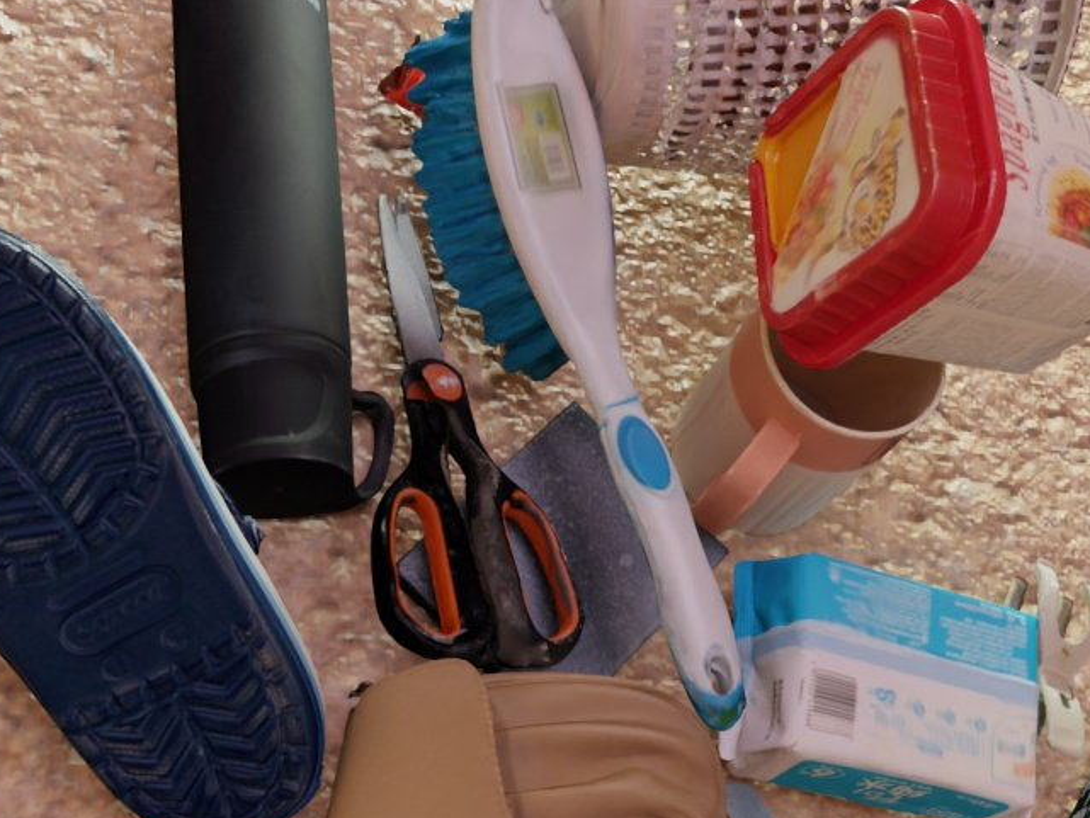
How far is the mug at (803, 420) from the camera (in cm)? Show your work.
Opposite edges: (713, 534), (891, 357)
True span ≈ 10.6 cm
Apparent span = √((891 - 713)² + (534 - 357)²) = 251 px
Focal length ≈ 1560 px
Distance from the camera = focal length · true span / apparent span = 1560 · 10.6 / 251 = 65.9 cm
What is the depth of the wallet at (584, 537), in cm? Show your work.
Opposite edges: (404, 586), (602, 447)
True span ≈ 10.1 cm
Apparent span = √((602 - 404)² + (586 - 447)²) = 242 px
Distance from the camera = focal length · true span / apparent span = 1560 · 10.1 / 242 = 65.1 cm
